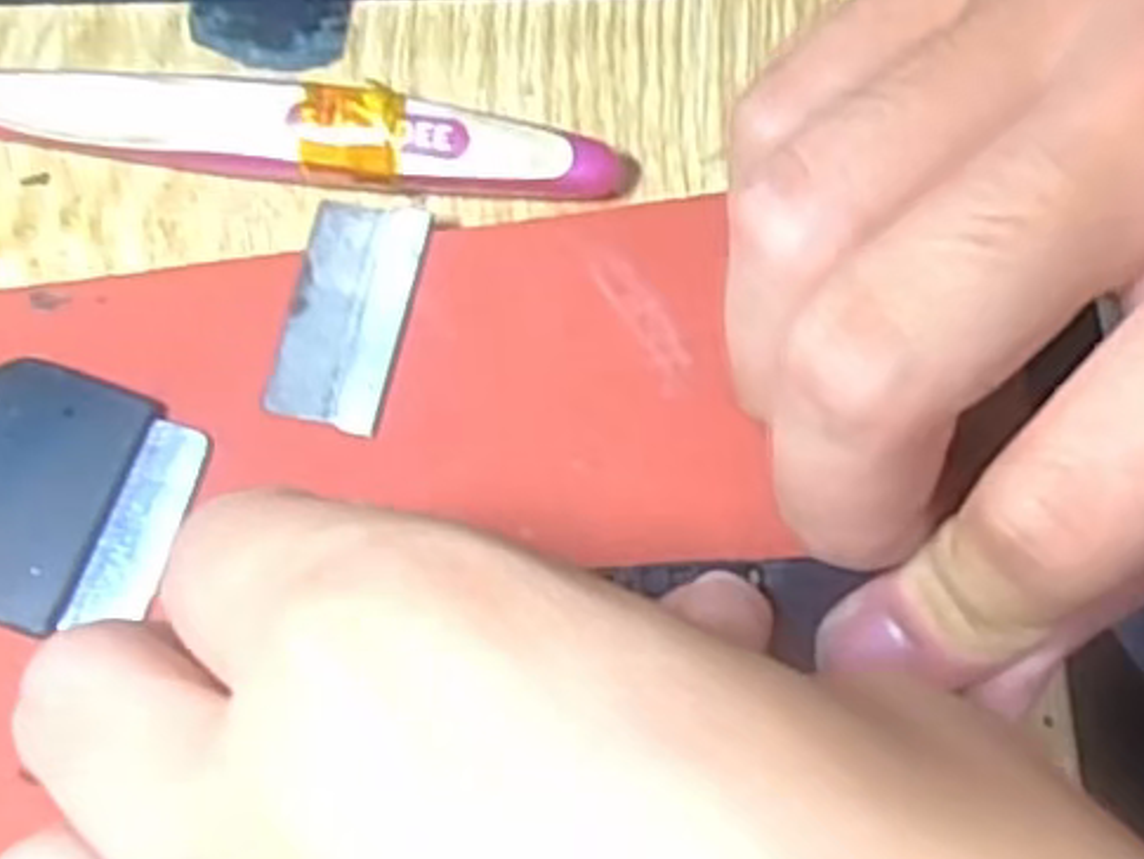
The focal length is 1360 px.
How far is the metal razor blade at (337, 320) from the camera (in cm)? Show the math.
Opposite edges: (381, 205), (318, 425)
True span ≈ 3.6 cm
Span in the image = √((381 − 318)² + (425 − 205)²) = 229 px
Depth = focal length × true span / span in the image = 1360 × 3.6 / 229 = 21.4 cm
